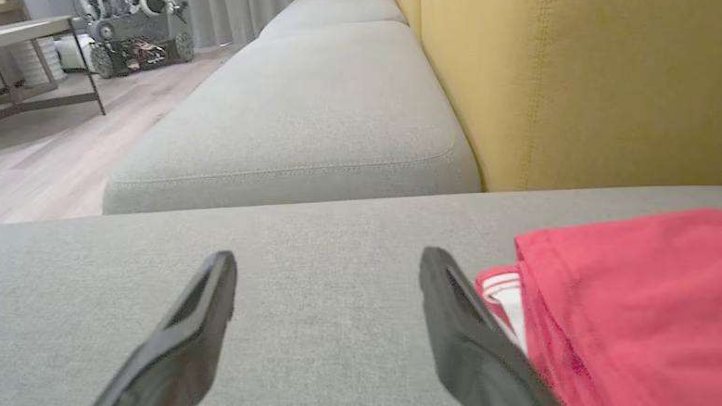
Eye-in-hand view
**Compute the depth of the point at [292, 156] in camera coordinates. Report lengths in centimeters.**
63.6 cm

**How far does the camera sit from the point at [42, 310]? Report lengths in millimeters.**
317 mm

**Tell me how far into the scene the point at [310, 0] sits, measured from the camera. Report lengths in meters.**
2.394 m

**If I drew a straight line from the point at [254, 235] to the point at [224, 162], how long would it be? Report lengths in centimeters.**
28.2 cm

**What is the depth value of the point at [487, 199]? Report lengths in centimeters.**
43.3 cm

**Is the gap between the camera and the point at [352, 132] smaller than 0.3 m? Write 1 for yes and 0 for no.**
0

